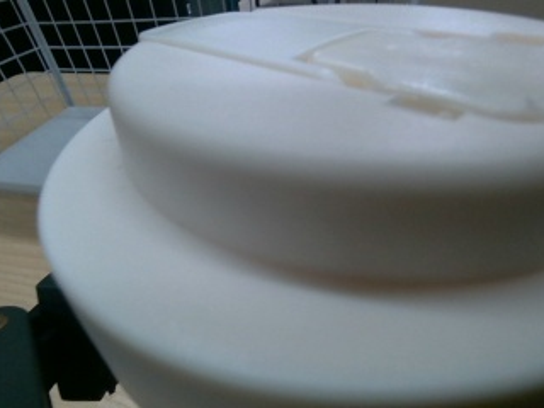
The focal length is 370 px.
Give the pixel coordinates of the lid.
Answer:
(368, 170)

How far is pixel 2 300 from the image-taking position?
0.857ft

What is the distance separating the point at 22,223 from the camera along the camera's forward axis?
0.325m

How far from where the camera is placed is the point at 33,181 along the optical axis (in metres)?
0.350

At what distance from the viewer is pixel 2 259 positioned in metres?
0.294

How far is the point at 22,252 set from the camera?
0.296 m
